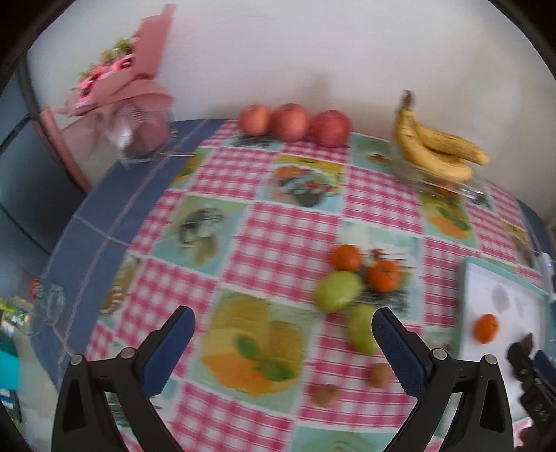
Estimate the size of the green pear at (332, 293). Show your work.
Actual size ≈ 5.4 cm
Edges: (314, 305), (359, 276)
Size in pixels = √((359 - 314)² + (305 - 276)²) = 54 px
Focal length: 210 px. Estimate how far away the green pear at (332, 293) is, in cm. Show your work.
Depth = focal length × actual size / size in pixels = 210 × 5.4 / 54 = 21.0 cm
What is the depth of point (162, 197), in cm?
32.3
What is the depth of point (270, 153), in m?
0.36
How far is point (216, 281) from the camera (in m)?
0.24
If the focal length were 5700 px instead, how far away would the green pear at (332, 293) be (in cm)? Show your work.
Depth = focal length × actual size / size in pixels = 5700 × 5.4 / 54 = 570.0 cm
